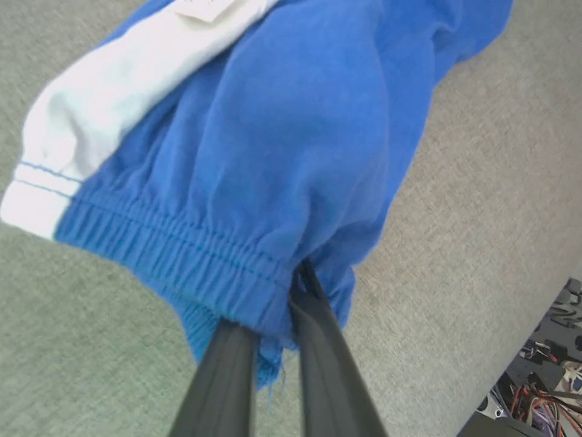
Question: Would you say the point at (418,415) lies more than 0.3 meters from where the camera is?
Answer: Nope.

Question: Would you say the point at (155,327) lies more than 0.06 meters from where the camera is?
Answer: Yep.

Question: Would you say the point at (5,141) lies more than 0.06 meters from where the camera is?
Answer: Yep.

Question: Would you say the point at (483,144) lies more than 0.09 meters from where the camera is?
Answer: Yep.

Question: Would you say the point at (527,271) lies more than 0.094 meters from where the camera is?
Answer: Yep.

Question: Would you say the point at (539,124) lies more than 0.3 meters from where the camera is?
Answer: Nope.

